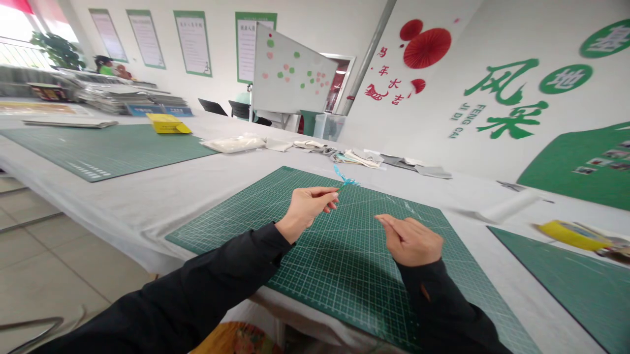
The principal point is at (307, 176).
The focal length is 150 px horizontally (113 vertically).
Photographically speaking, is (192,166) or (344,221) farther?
(192,166)

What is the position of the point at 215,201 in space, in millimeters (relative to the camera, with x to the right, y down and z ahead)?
(-234, 85, 389)

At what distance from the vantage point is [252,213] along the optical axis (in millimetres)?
368

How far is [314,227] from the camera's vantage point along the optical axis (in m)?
0.353

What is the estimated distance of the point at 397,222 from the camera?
24.3cm

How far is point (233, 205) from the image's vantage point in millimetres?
383

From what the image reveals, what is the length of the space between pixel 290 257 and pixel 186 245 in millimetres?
189

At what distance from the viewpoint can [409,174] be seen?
33.29 inches

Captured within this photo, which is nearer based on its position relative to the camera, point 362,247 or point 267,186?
point 362,247

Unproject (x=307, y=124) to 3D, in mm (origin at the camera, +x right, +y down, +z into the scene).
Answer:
(6, -1110, 2452)

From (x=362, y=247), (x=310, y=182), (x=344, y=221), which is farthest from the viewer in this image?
(x=310, y=182)

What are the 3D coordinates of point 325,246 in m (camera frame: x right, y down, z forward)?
(0.037, 0.189, 0.311)

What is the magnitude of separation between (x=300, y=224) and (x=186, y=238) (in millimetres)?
227

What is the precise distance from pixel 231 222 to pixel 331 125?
8.687 feet

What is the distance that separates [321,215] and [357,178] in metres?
0.354

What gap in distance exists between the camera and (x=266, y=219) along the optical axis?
358 mm

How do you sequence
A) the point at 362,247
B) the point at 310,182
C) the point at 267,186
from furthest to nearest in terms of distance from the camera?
the point at 310,182 → the point at 267,186 → the point at 362,247

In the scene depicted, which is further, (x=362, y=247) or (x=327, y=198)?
(x=362, y=247)

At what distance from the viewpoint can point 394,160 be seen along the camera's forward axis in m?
0.999

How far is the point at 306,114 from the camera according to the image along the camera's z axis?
2.450 m

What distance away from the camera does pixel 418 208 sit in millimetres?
511

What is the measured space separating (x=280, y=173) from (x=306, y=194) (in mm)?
326

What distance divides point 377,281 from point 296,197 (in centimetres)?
23.4
